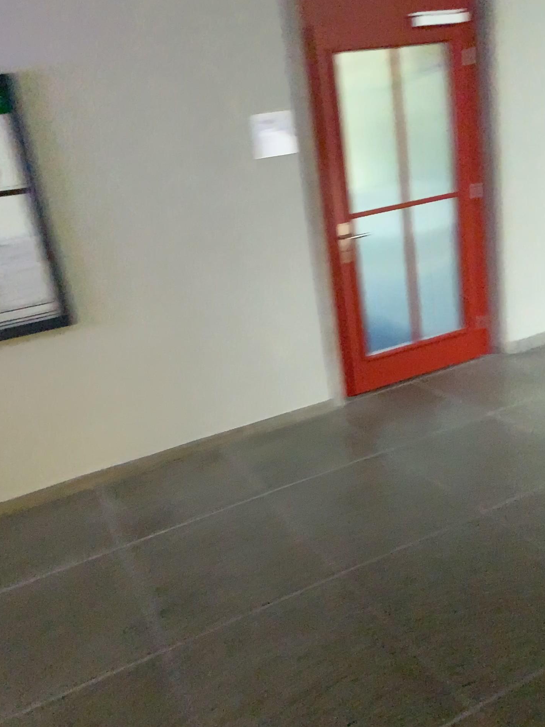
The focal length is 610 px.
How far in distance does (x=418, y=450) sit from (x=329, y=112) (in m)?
1.86

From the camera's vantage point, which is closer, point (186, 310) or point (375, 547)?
point (375, 547)

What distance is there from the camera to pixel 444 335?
13.6 ft

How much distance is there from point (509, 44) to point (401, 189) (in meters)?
1.08

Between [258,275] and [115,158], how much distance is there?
95 centimetres

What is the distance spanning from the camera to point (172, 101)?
2.95 meters

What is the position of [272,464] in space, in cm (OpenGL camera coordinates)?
(0, -52, -313)

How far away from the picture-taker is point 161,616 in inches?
85.0

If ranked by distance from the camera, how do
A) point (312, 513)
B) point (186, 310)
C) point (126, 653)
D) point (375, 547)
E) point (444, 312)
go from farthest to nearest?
1. point (444, 312)
2. point (186, 310)
3. point (312, 513)
4. point (375, 547)
5. point (126, 653)

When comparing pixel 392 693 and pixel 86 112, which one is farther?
pixel 86 112

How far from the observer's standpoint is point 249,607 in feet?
7.01

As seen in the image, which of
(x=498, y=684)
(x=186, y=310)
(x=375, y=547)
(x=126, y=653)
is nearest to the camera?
(x=498, y=684)

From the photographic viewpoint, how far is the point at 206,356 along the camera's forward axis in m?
3.33

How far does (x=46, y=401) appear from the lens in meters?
3.02

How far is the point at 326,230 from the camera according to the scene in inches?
134

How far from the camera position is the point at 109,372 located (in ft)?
10.2

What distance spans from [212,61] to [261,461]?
203 centimetres

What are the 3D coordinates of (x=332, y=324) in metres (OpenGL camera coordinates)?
(0.36, 0.23, -3.63)

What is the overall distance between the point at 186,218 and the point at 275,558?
68.3 inches

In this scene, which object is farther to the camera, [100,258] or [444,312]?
[444,312]

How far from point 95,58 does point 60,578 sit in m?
2.29

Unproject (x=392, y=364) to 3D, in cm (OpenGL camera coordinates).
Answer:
(78, -1, -394)

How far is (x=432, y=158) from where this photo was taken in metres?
3.77
